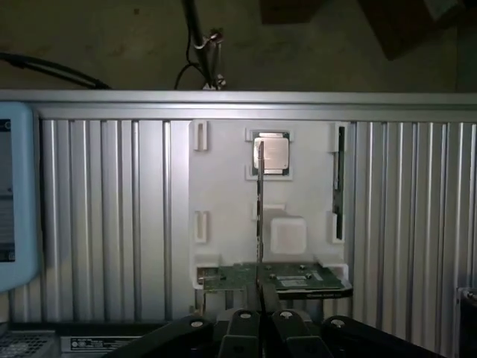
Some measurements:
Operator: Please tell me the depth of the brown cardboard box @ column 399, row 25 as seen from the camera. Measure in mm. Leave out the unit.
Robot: 1081
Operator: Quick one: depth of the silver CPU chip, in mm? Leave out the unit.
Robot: 346
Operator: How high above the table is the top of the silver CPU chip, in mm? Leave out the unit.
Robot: 22
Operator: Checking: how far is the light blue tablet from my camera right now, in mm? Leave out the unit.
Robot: 321
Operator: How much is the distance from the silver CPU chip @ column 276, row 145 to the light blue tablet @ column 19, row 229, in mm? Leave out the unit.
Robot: 303
